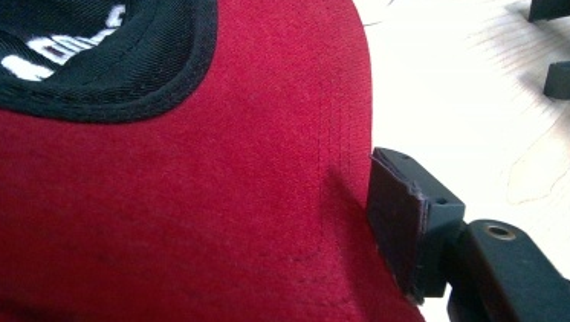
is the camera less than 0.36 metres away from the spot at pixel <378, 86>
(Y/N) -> Y.
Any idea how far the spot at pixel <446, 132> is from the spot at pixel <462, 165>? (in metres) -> 0.019
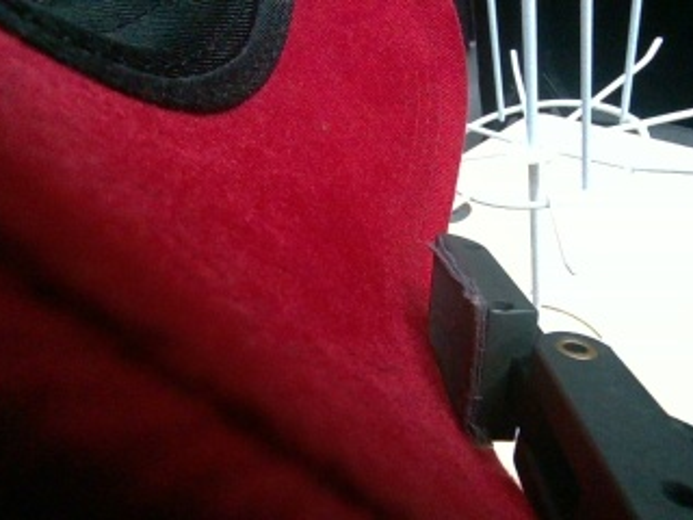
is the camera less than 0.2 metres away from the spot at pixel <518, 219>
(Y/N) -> N.
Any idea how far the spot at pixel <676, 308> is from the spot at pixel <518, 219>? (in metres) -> 0.177
